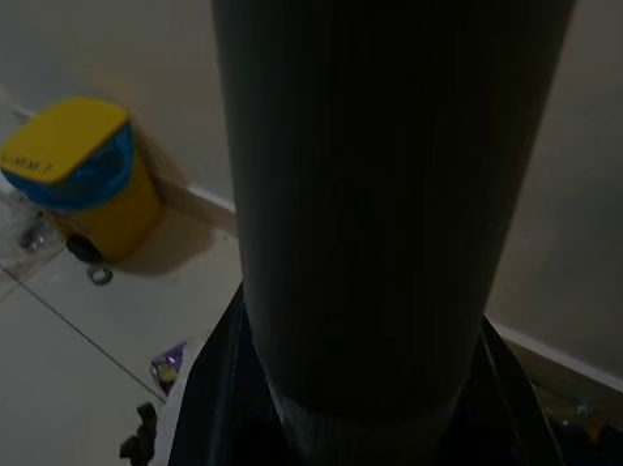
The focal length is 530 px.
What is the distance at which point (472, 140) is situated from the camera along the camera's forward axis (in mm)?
47

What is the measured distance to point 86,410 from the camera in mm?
876

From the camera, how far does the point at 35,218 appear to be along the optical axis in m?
1.175

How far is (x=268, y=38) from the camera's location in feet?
0.150

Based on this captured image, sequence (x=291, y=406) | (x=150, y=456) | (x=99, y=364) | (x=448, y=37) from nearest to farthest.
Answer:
(x=448, y=37)
(x=291, y=406)
(x=150, y=456)
(x=99, y=364)

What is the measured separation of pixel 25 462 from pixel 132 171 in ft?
1.714

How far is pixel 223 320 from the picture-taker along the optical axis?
8.1 centimetres

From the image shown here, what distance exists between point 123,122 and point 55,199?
0.187 metres

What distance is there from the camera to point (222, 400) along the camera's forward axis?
0.064 m

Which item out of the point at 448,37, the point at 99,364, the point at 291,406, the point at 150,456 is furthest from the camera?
the point at 99,364

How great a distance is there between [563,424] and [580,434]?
0.023 metres

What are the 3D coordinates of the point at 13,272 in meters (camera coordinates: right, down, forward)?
(-0.633, 0.083, 1.109)

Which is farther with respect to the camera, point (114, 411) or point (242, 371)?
point (114, 411)

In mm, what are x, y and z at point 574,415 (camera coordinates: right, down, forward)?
(359, 250, 720)

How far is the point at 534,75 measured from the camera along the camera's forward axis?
4.6cm

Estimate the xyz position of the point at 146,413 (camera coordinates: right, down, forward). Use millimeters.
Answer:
(-244, 266, 784)

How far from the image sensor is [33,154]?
3.137 feet

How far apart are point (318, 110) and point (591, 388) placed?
0.786 meters

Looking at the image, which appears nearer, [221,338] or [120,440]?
[221,338]

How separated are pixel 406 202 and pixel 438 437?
3.4cm

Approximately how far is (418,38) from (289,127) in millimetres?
14

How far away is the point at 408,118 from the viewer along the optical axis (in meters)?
0.045

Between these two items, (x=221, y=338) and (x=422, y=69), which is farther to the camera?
(x=221, y=338)
